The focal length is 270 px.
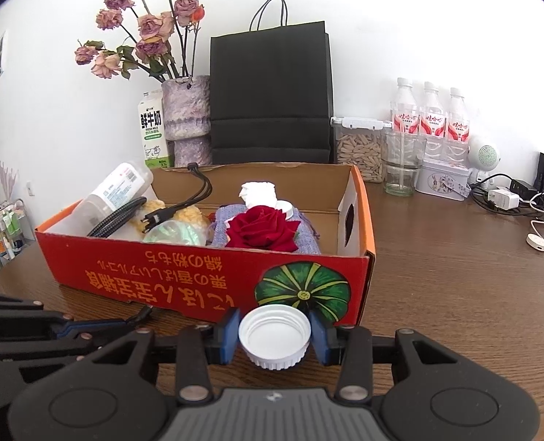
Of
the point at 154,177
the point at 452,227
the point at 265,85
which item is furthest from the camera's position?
the point at 265,85

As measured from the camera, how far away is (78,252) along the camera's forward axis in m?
0.196

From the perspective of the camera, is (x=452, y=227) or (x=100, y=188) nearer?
(x=100, y=188)

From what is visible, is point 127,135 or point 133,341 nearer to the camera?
point 133,341

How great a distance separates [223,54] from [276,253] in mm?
518

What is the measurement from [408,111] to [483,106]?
8.30 inches

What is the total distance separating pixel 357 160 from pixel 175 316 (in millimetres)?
434

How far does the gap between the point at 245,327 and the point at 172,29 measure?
582 millimetres

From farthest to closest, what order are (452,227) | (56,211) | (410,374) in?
(56,211) → (452,227) → (410,374)

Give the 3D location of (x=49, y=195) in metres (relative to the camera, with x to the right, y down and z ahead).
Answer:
(-1.135, -0.165, 1.039)

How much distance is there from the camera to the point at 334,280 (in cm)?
14.9

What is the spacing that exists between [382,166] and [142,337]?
498 millimetres

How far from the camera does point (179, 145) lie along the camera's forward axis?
60.5 centimetres

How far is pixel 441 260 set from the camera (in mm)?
253

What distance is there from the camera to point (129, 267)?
7.25 inches

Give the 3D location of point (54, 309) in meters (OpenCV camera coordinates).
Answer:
(-0.226, 0.084, 0.202)

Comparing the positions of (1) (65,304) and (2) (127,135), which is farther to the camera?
(2) (127,135)

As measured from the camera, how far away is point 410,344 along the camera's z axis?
72 mm

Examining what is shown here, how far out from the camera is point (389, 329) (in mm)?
176

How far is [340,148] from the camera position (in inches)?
19.77

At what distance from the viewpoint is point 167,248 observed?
165 mm

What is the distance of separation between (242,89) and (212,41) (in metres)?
0.142

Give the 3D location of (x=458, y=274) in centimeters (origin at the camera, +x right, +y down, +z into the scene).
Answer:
(19.2, 5.1, 22.8)
